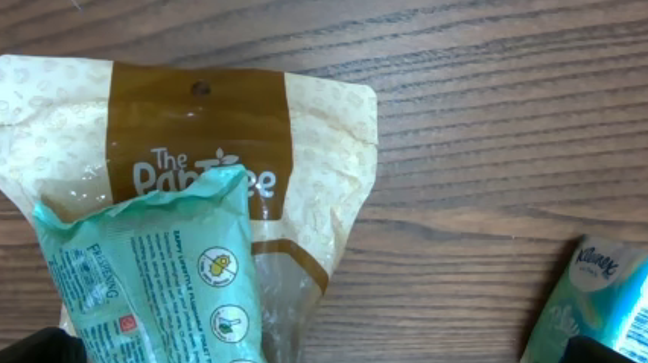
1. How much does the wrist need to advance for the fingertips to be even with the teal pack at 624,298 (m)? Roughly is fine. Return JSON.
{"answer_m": 0.08}
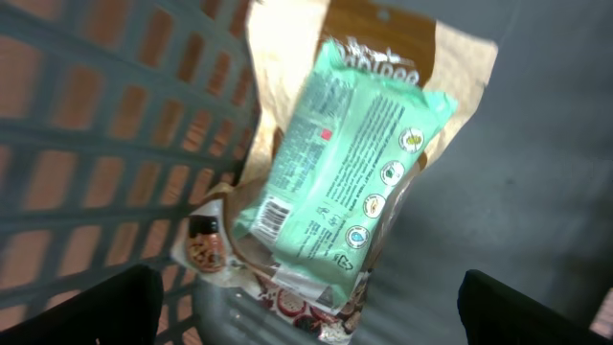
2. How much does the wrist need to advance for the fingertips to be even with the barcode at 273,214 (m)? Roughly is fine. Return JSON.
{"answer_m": 0.08}
